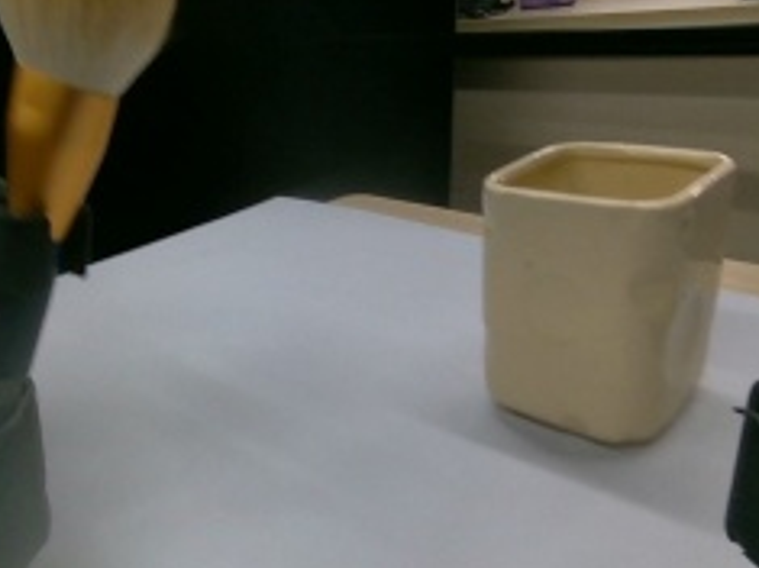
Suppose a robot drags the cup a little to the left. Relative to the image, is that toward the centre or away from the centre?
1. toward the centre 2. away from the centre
1
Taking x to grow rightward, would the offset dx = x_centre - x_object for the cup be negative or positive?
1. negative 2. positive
1
